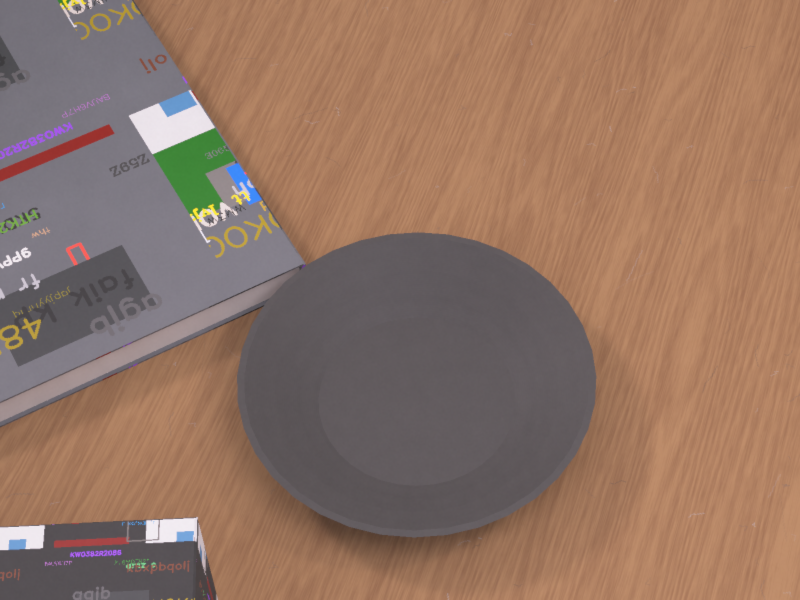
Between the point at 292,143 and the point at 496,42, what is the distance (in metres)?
0.116

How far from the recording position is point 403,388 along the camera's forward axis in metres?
0.736

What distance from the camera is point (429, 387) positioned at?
2.413 feet

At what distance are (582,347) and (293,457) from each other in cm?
12.8

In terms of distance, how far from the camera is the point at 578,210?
0.792 metres

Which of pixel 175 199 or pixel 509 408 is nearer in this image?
pixel 509 408

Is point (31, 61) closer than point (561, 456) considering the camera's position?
No

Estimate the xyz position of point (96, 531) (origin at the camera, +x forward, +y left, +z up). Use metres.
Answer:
(0.619, 0.108, -0.082)

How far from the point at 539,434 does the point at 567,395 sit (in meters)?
0.020

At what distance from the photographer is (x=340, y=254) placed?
0.754 m

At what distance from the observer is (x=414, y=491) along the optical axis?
0.705 metres

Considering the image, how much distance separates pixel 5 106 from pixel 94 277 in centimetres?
11.1

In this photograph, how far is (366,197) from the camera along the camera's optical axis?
2.623 feet

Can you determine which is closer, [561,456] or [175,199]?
[561,456]

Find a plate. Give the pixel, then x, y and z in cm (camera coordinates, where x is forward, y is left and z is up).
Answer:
(416, 384), at (73.7, -0.7, -3.6)

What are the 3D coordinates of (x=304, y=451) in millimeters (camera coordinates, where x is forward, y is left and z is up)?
(711, 39, -62)

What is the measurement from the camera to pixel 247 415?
70.9cm

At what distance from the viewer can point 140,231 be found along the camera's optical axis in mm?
769
